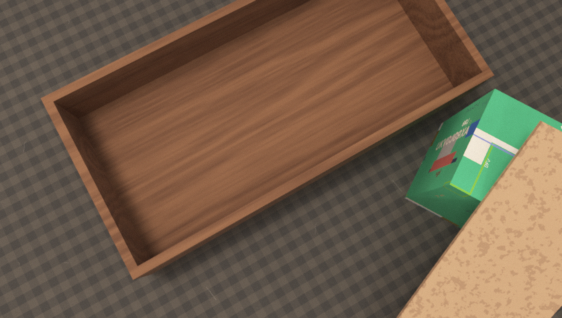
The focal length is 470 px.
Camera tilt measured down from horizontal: 80 degrees
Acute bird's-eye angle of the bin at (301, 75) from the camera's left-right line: 30 degrees
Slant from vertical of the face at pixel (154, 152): 90 degrees
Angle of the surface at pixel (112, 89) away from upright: 0 degrees
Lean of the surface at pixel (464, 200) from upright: 0 degrees
